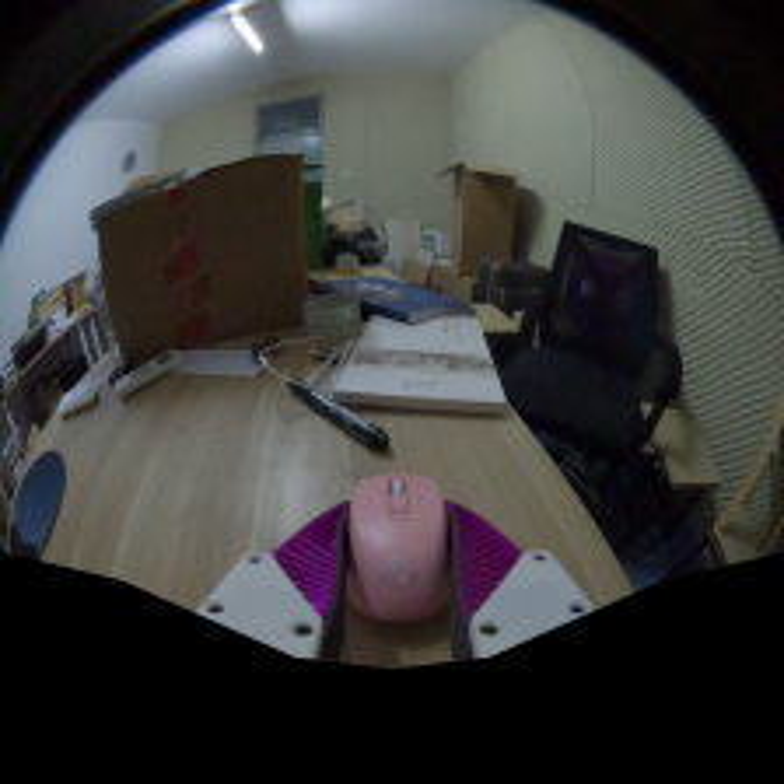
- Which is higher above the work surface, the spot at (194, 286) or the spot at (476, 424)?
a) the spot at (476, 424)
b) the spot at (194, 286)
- b)
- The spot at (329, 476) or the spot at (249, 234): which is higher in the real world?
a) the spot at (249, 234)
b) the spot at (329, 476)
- a)
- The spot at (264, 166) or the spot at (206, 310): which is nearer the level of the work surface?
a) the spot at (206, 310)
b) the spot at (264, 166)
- a)
